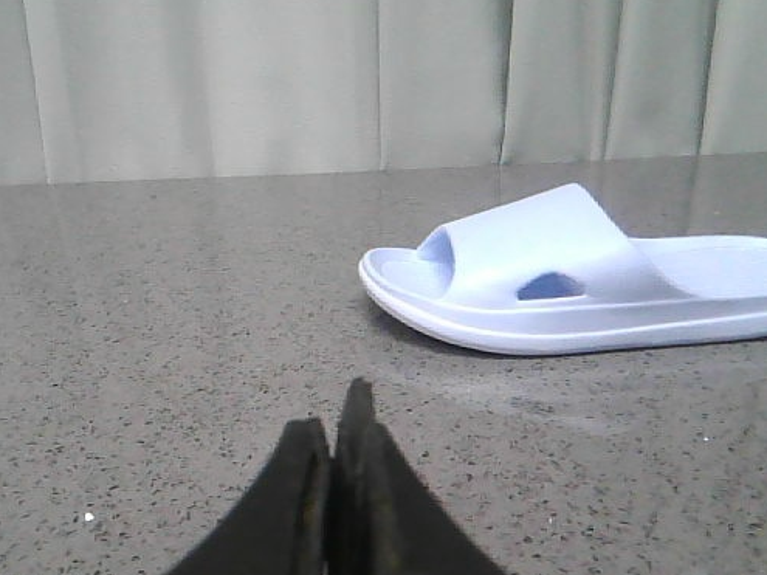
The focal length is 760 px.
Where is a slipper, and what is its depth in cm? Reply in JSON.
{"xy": [536, 275], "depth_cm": 35.5}
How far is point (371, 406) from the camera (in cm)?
12.6
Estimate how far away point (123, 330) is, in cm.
40.1
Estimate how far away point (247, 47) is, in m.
0.69
